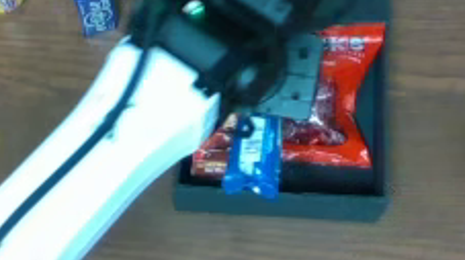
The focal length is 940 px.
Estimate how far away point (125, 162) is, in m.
0.480
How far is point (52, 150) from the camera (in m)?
0.478
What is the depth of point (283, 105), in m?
0.693
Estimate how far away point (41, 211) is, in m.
0.460
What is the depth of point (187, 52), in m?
0.510
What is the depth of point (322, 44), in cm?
68.4
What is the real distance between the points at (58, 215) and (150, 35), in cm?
11.6
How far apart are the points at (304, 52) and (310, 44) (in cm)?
0.7
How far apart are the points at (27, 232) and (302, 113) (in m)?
0.291
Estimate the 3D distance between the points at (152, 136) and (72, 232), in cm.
6.6
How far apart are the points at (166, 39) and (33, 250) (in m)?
0.139
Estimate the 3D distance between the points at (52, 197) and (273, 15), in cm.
18.7
